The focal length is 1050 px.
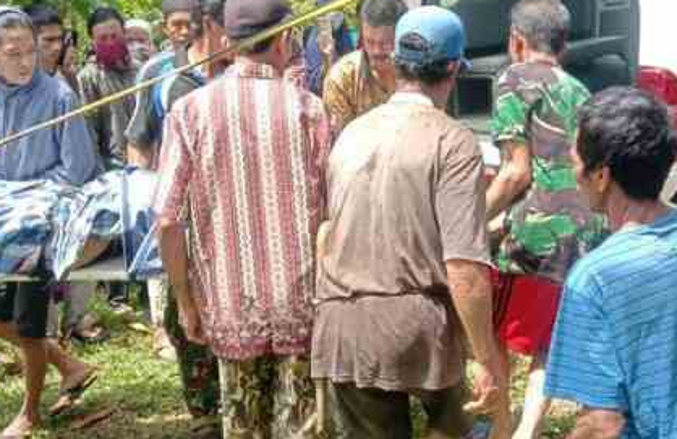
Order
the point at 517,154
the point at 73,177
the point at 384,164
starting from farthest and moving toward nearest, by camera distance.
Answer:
the point at 73,177 > the point at 517,154 > the point at 384,164

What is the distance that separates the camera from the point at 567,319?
77.1 inches

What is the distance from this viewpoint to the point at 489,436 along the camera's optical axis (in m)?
3.74

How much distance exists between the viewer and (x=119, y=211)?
136 inches

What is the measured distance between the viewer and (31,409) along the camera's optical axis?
4.32 metres

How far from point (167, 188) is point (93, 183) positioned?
29.2 inches

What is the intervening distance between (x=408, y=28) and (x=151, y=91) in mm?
2000

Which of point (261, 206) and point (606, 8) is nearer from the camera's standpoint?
point (261, 206)

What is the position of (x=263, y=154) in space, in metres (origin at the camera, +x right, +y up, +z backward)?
(-0.21, 0.18, -3.00)

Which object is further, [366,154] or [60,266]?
[60,266]

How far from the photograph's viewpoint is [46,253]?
11.5 feet

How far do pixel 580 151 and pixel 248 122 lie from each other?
1214mm

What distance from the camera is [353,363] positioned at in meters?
2.76

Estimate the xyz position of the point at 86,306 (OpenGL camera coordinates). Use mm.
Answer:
(-1300, -452, -5434)

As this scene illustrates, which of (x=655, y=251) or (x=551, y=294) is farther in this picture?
(x=551, y=294)

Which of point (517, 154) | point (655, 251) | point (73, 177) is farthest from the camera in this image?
point (73, 177)

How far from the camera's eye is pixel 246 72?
9.88 feet

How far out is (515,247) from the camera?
3.38m

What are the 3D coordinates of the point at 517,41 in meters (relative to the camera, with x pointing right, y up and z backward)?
(0.56, 0.56, -3.31)

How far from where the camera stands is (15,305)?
4.08 metres

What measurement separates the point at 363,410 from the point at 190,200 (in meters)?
0.79

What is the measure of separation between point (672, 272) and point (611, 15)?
14.5ft

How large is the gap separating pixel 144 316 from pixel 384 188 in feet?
10.8
